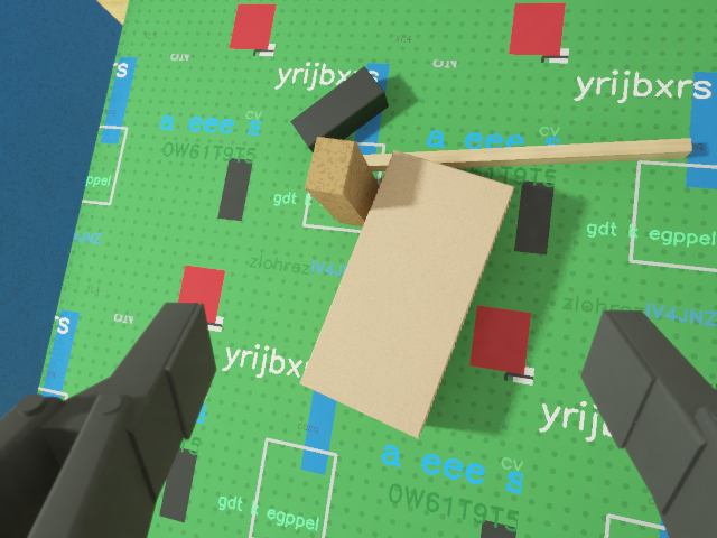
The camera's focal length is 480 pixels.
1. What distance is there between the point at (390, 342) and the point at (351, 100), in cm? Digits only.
18.0
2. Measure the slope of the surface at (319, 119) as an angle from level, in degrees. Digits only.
0
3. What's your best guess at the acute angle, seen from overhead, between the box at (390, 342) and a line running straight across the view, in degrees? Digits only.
68
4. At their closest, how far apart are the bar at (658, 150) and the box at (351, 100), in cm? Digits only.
1.3
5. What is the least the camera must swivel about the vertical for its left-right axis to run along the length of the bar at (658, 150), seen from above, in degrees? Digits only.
2
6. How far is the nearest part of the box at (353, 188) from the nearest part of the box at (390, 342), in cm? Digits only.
0.8
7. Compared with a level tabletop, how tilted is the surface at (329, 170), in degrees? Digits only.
0
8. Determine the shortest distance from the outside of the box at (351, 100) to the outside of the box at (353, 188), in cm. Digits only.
3.1
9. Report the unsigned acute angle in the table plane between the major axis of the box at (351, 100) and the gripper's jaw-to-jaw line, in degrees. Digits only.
35
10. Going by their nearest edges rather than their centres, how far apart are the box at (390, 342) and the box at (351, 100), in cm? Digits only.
5.1
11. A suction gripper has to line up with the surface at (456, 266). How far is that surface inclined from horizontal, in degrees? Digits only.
0
